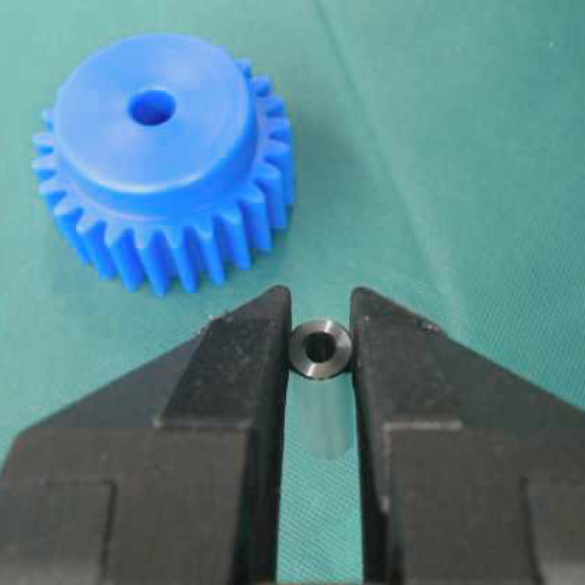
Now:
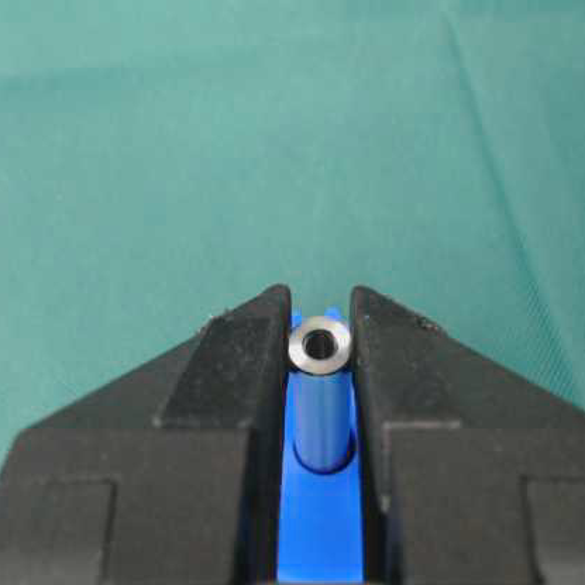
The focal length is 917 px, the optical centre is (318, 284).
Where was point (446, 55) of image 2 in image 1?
out of view
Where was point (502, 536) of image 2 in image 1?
on the gripper
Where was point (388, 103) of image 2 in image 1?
out of view
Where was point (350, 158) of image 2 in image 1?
out of view
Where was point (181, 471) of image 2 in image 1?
on the gripper
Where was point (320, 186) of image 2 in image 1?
out of view
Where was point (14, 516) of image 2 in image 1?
on the gripper
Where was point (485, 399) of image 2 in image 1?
on the gripper
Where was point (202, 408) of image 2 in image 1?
on the gripper
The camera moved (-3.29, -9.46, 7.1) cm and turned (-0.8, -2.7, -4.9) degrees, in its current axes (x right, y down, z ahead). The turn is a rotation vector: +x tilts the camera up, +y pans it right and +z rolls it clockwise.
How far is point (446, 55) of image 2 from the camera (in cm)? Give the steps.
Match in image 1: out of view, so can't triangulate
Estimated depth ≈ 30.5 cm
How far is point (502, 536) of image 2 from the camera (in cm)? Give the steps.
Match in image 1: it moves with the camera, so can't triangulate
Estimated depth ≈ 8.0 cm
